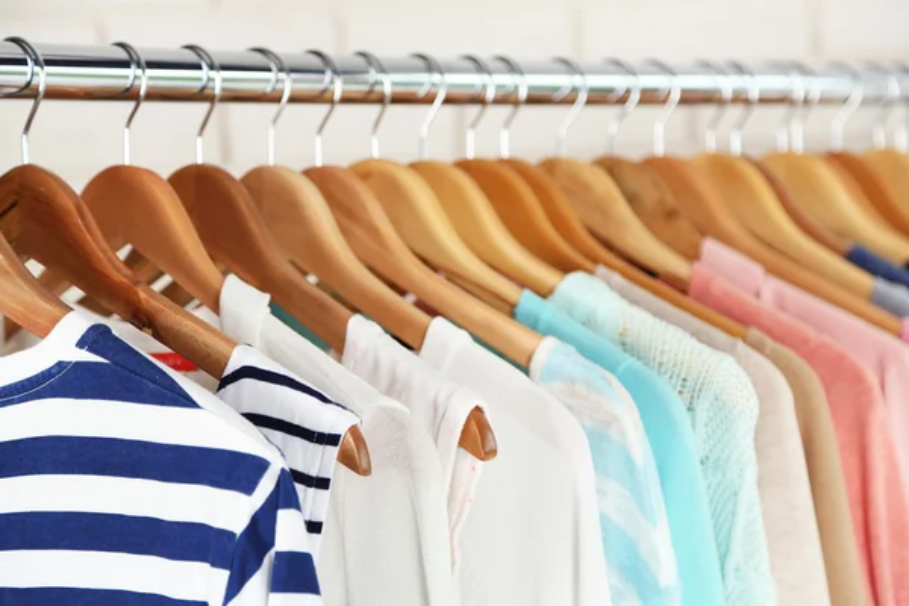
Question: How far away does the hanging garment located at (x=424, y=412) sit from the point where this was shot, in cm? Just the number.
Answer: 114.6

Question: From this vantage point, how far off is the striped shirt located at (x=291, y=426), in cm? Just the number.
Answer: 108.8

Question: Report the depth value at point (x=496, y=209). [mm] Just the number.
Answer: 1399

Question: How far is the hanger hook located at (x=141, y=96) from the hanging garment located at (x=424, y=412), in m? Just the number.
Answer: 0.279

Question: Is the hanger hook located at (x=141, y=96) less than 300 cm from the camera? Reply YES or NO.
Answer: YES

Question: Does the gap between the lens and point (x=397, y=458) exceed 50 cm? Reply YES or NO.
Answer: YES

